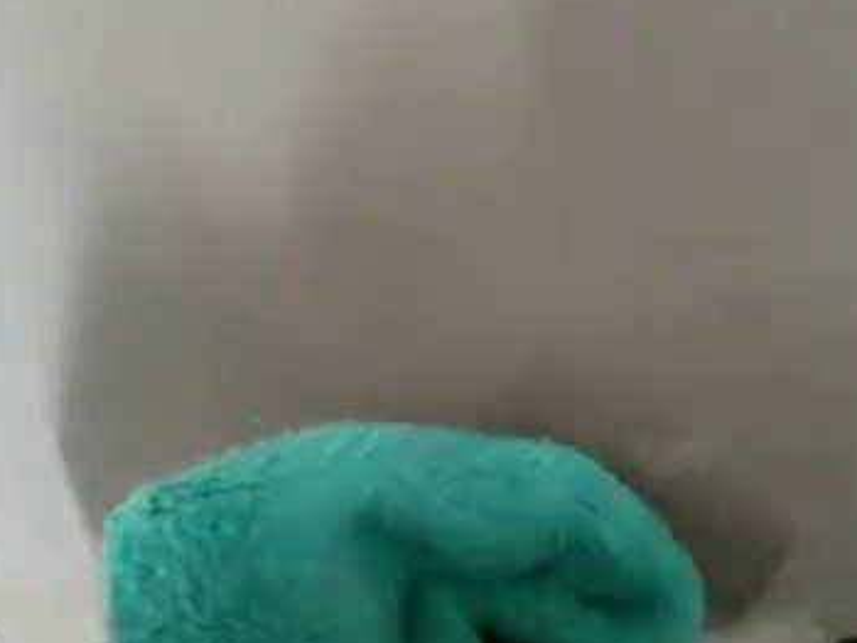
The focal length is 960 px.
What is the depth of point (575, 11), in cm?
11.3
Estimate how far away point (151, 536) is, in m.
0.103
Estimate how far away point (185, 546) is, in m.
0.102
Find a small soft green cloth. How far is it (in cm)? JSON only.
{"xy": [305, 585], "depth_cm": 10.4}
